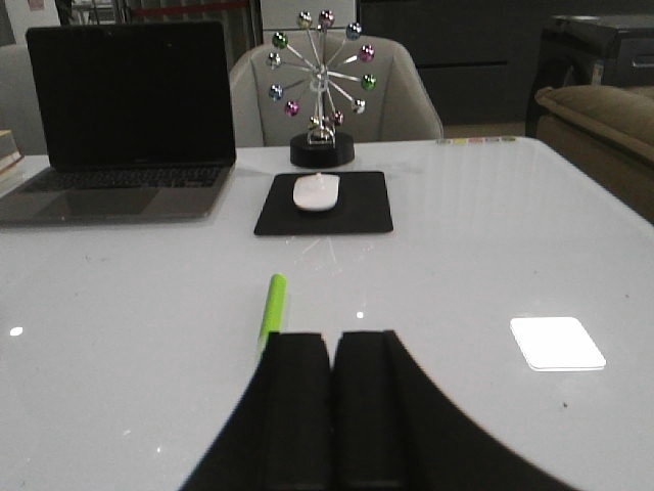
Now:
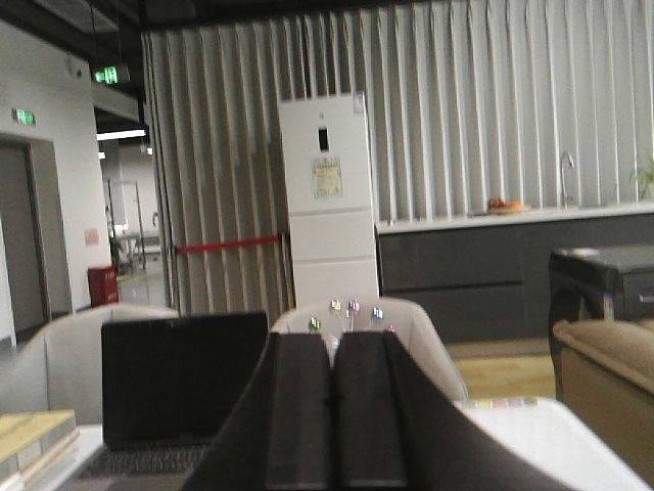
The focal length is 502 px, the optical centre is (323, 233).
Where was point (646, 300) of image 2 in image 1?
[638, 66]
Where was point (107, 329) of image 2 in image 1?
[34, 37]
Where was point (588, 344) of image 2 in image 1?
[569, 107]
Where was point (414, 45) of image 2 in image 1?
out of view
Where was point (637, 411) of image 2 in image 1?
[605, 169]
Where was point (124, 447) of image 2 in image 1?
[73, 170]
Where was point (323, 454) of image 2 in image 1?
on the gripper
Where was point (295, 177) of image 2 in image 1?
out of view
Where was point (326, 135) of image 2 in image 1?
out of view
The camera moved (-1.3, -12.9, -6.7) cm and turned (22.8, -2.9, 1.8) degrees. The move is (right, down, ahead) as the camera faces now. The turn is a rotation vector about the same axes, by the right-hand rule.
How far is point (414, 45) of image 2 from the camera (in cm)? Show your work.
Match in image 1: out of view, so can't triangulate
Depth by eye ≈ 387.9 cm
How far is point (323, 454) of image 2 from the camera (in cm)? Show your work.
Match in image 1: it moves with the camera, so can't triangulate
Depth by eye ≈ 8.0 cm
